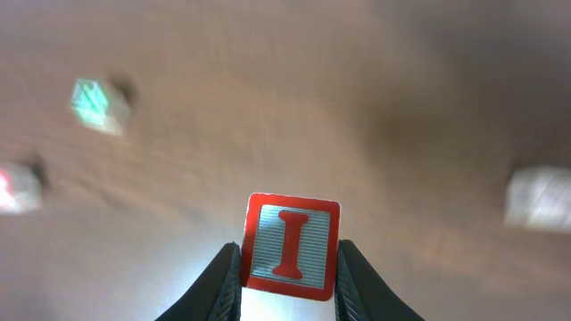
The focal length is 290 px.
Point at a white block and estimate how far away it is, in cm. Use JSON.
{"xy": [538, 203], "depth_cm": 20.3}
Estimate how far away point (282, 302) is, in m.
0.240
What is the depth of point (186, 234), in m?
0.264
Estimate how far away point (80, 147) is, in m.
0.297
